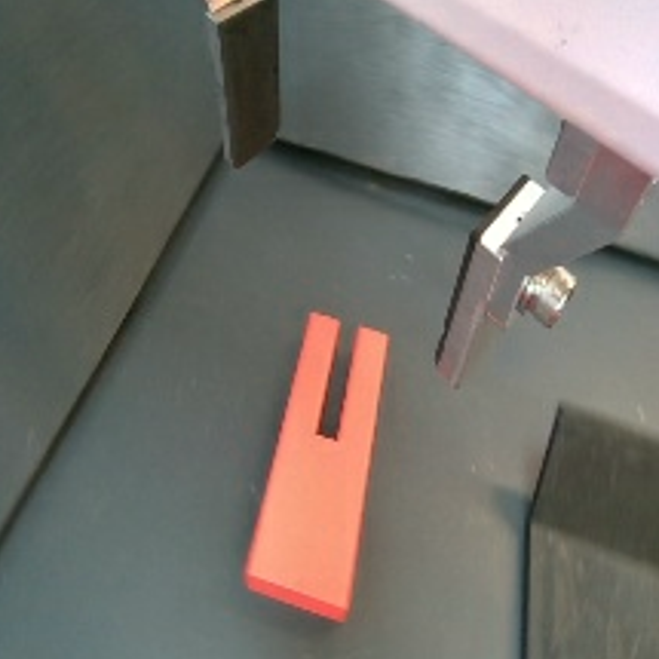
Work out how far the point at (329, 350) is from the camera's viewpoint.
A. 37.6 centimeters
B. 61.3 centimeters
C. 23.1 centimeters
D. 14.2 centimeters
C
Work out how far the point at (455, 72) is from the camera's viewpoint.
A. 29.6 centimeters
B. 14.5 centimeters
A
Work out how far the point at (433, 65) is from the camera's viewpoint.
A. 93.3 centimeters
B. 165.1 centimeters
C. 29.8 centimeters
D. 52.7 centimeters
C
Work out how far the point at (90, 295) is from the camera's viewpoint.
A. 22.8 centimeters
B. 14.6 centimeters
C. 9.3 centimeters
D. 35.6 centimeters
A
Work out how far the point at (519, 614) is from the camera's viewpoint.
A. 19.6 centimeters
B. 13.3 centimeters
A
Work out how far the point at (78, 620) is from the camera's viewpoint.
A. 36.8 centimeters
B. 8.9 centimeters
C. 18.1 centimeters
C
